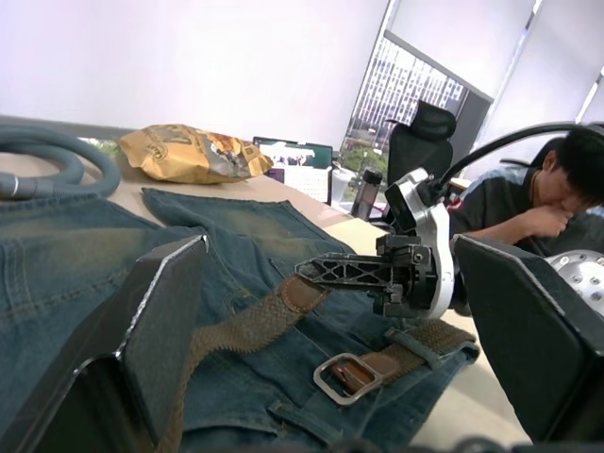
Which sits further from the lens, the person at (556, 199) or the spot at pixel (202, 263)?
Looks like the person at (556, 199).
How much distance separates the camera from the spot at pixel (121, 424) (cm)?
It's about 6.1cm away.
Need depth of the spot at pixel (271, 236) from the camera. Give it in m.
It's roughly 0.536m from the lens.
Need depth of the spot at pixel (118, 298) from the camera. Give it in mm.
Looks like 67mm.
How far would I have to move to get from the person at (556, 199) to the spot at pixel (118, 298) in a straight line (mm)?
That's roughly 1135mm.
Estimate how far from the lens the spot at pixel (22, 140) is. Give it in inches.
The depth is 20.5in.
